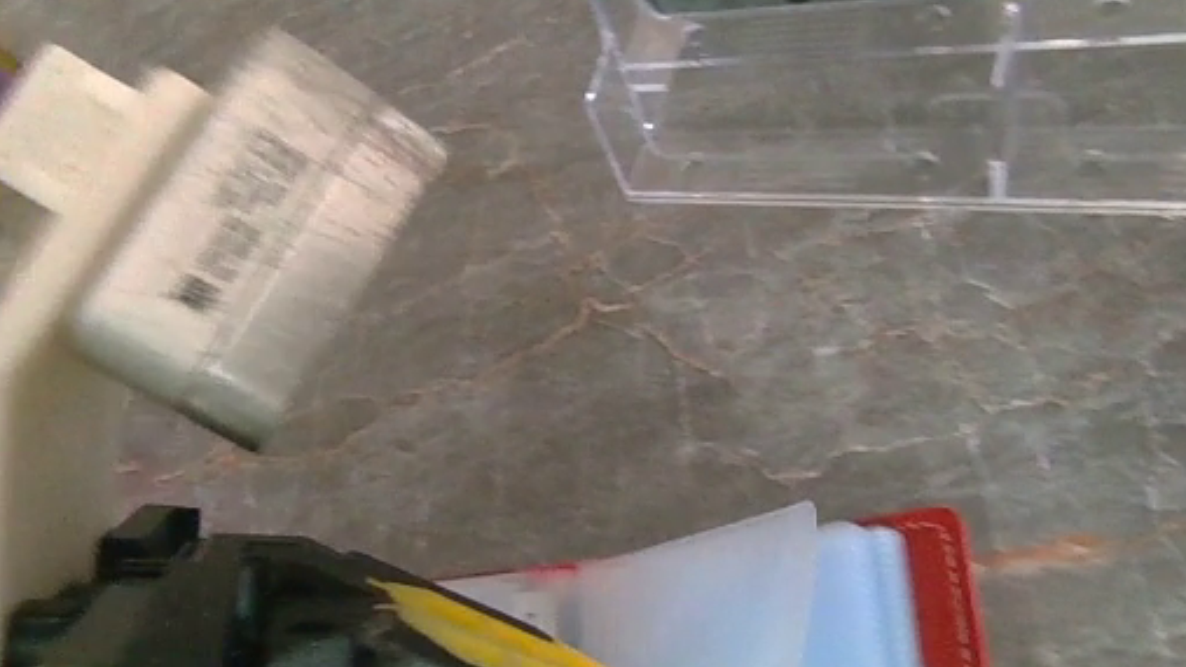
Question: From this photo, how wide is the pale module? Round it.
Answer: roughly 1 in

Question: What depth would a depth sensor at the camera report for the pale module? Round it.
Answer: roughly 4 in

Question: From the camera's point of view, which is nearer: the bench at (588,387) or the red card holder?
Answer: the red card holder

Question: how far apart the pale module at (237,244) and the red card holder at (941,597)
Round it.
Answer: roughly 5 in

